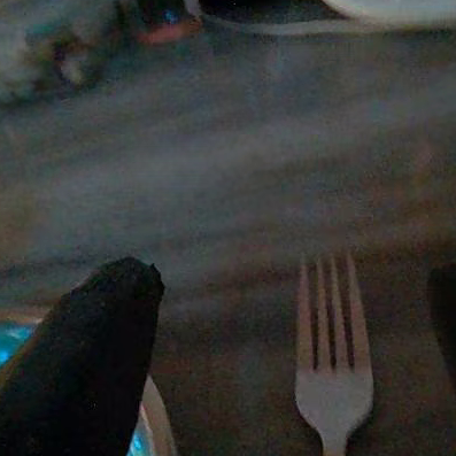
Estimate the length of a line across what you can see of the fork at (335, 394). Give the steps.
Physical size ≈ 2.2 cm
Opposite edges: (294, 394), (373, 394)
Size in the image = 373 - 294 = 79 px
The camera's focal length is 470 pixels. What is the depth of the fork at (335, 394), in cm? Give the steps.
Depth = focal length × physical size / size in the image = 470 × 2.2 / 79 = 13.1 cm
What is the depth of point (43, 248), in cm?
20.9
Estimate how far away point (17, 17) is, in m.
0.335
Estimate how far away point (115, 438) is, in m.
0.073
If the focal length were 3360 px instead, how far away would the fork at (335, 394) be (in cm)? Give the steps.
Depth = focal length × physical size / size in the image = 3360 × 2.2 / 79 = 93.6 cm
